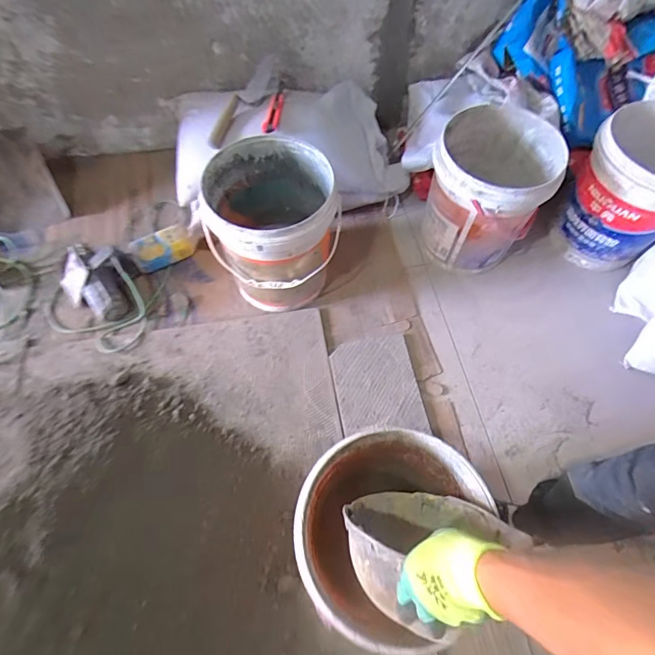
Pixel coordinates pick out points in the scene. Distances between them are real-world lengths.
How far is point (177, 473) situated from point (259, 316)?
44.9 centimetres

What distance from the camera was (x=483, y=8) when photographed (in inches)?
43.11

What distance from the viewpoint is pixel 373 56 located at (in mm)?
1224

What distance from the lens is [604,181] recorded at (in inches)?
39.57

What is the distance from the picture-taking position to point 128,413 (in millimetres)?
986

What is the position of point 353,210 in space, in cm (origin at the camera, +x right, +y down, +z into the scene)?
(8.1, -35.9, 130.9)

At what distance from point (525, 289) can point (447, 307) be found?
0.793 ft

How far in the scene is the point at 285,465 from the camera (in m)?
0.987

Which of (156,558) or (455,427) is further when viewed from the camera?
(455,427)

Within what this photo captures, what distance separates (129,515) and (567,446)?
3.226ft

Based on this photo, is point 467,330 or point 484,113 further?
point 467,330

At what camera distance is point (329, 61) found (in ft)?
3.969

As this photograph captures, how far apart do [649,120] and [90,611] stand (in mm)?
1545

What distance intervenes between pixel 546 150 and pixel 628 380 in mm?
612

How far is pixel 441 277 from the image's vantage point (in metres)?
1.237

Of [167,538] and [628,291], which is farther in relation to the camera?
[628,291]

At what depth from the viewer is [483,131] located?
107.2 centimetres

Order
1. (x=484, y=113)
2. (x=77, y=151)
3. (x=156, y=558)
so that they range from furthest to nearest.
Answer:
(x=77, y=151) → (x=484, y=113) → (x=156, y=558)

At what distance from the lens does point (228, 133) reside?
1124 millimetres

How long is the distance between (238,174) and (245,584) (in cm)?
89.2

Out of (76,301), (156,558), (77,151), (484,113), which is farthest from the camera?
(77,151)

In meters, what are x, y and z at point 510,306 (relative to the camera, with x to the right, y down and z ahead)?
(0.514, -0.059, 1.201)

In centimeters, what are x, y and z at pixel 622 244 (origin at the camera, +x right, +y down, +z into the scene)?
(76.8, -21.6, 111.2)
